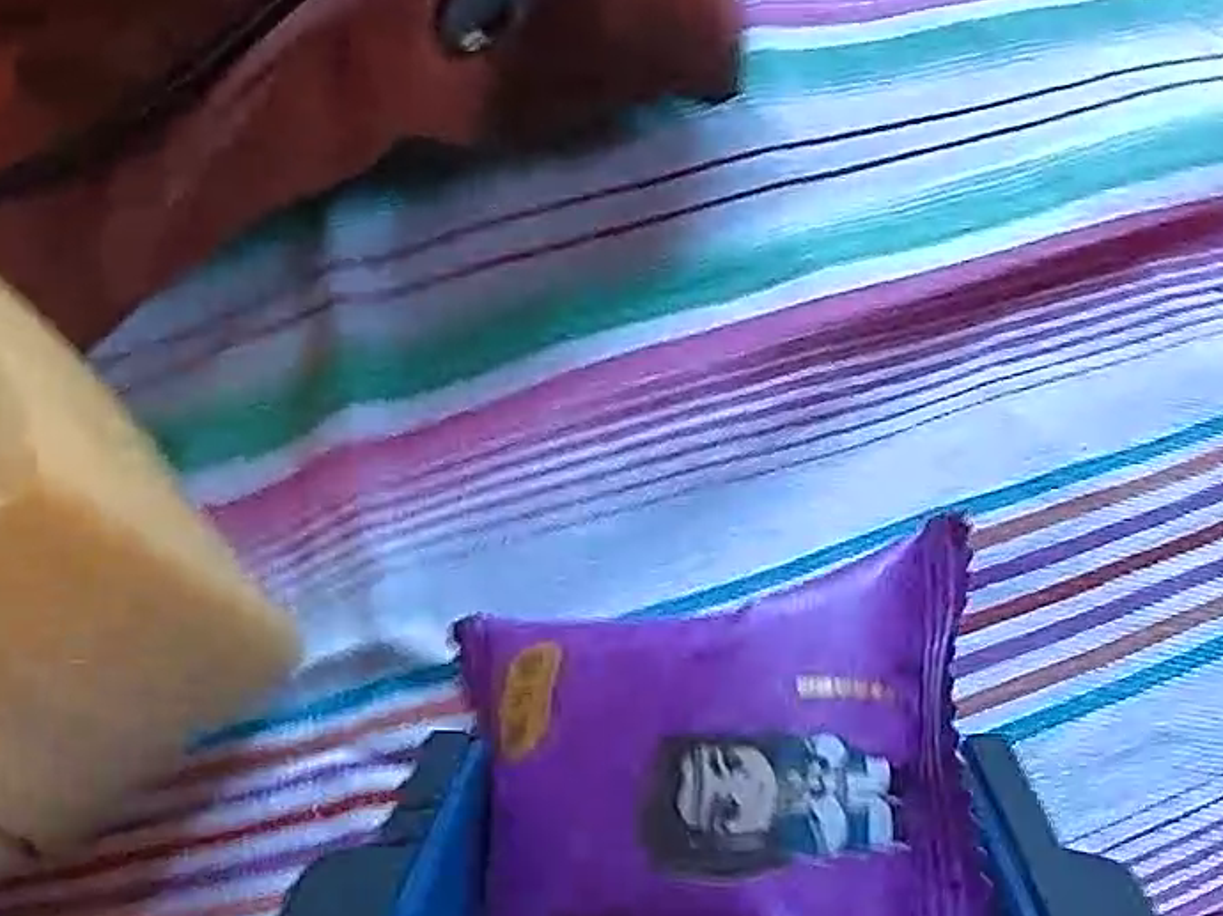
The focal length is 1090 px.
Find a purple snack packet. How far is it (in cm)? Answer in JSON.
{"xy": [732, 810], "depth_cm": 9.5}
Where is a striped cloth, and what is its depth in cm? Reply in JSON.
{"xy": [988, 250], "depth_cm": 16.6}
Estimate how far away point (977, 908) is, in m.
0.098
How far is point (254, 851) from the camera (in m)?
0.126
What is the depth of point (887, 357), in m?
0.157
